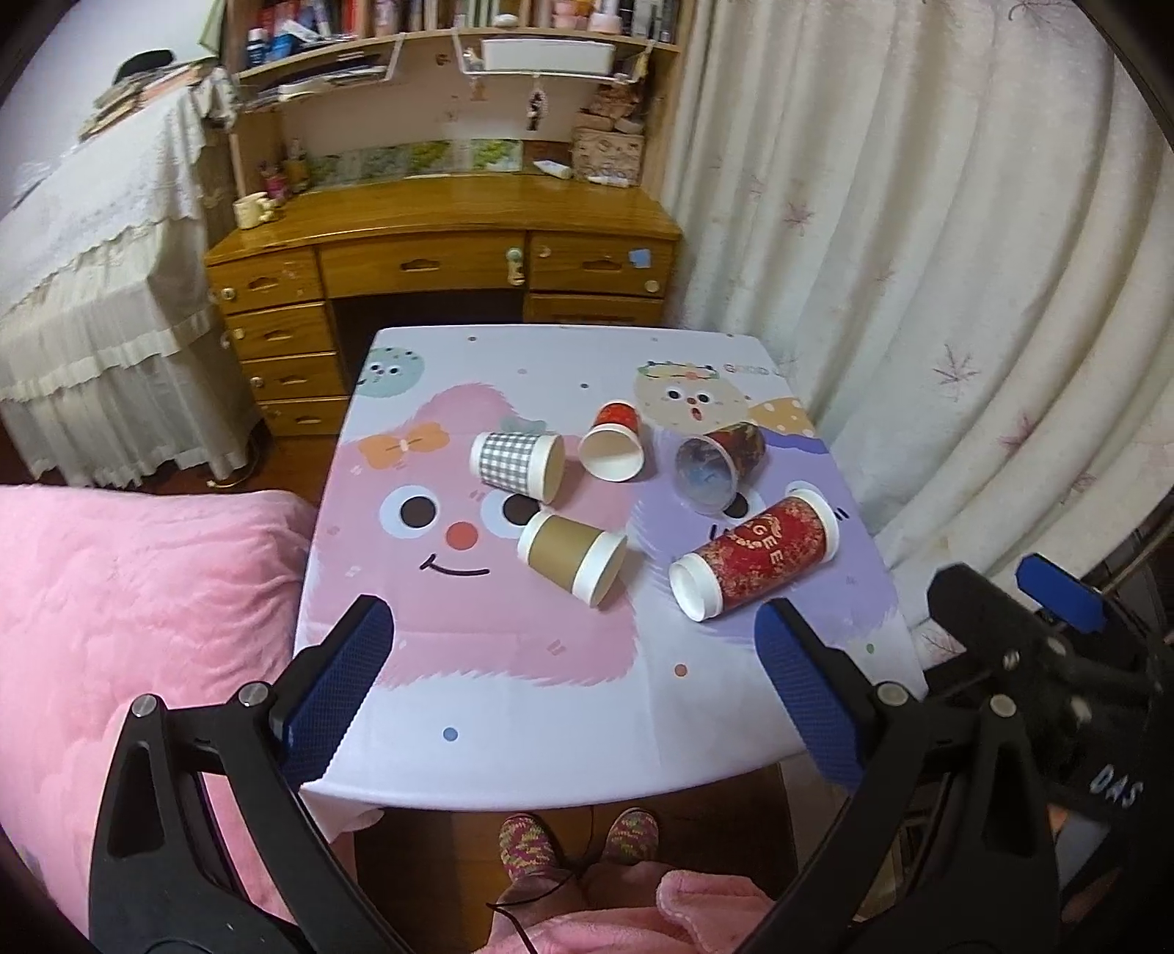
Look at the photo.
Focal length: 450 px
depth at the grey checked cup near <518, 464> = 52 centimeters
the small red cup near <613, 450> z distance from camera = 58 centimeters
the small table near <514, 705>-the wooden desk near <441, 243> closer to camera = the small table
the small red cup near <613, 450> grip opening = 8 centimeters
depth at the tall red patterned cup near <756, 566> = 44 centimeters
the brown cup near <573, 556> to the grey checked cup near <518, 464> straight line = 13 centimeters
